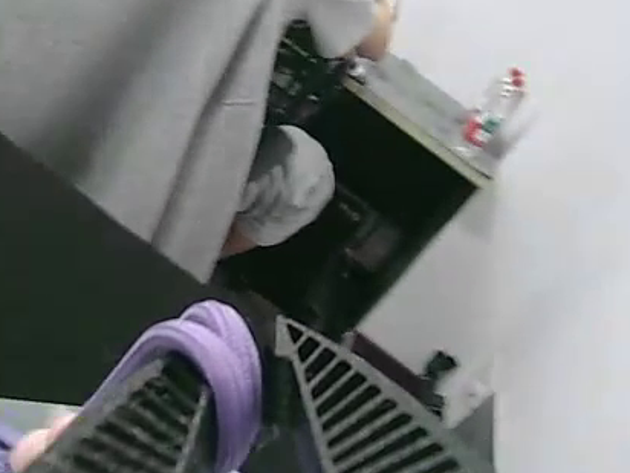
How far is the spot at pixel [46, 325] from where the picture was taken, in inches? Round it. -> 19
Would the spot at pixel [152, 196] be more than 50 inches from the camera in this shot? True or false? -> false
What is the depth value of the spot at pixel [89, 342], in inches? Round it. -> 19
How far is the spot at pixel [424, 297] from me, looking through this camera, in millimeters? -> 1859
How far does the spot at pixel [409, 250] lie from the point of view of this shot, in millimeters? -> 1593
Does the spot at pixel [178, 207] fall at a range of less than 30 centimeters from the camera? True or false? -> false
